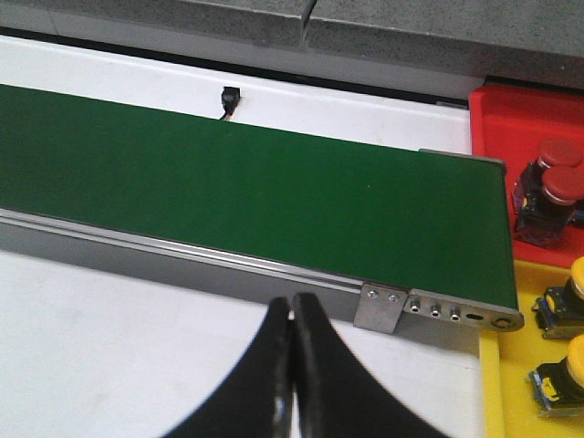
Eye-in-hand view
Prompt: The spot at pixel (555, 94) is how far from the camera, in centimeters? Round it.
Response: I'd estimate 53 cm.

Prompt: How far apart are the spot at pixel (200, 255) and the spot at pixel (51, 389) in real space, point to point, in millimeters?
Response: About 151 mm, straight-line.

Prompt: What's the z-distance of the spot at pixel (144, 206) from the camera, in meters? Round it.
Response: I'd say 0.37 m.

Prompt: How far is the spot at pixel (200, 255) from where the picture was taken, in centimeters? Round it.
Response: Looks like 35 cm.

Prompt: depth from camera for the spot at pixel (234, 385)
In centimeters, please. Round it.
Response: 7 cm or so.

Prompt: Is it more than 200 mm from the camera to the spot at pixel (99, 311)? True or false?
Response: true

